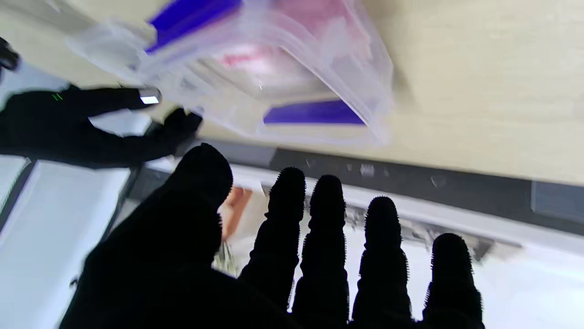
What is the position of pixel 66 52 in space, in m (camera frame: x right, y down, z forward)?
(-0.377, -0.184, 0.398)

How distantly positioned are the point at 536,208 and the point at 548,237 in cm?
4.2

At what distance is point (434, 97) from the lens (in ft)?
0.751

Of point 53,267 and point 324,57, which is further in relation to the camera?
point 53,267

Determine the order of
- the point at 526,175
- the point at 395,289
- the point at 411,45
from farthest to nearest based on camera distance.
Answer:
the point at 526,175
the point at 411,45
the point at 395,289

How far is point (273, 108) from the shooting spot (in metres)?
0.335

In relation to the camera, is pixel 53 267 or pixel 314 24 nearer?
pixel 314 24

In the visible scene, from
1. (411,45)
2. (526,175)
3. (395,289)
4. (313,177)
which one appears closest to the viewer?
(395,289)

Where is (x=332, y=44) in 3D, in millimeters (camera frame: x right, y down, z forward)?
(17, -61, 126)

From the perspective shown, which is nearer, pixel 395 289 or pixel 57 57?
pixel 395 289

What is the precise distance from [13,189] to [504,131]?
48.48 inches

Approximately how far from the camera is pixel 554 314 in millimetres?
306

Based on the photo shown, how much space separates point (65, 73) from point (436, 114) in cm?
72.1

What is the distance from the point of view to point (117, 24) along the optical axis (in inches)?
10.30

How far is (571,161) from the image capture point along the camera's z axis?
26.3 centimetres

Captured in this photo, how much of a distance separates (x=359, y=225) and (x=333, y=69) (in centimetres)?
39.5

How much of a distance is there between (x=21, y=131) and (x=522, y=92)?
39.2 centimetres

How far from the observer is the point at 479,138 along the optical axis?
0.277 meters

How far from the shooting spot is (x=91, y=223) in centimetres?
90.6

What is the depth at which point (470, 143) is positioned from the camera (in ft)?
0.970

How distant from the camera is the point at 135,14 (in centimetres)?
23.5

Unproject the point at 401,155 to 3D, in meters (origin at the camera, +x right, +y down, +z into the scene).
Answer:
(0.173, -0.018, 0.418)

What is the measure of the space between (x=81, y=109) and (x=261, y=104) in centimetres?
19.5
